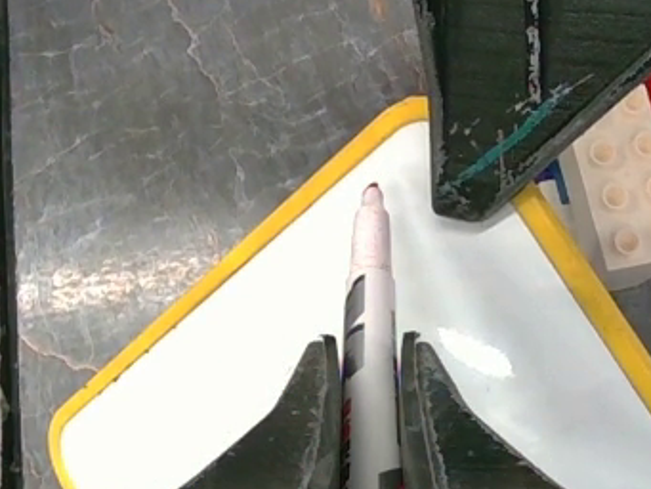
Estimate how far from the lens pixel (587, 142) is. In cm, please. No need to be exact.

28 cm

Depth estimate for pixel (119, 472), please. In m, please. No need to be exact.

0.30 m

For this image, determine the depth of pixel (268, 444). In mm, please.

97 mm

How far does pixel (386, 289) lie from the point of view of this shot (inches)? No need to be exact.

6 in

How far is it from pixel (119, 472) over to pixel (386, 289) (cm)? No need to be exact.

18 cm

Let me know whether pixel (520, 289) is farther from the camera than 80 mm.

Yes

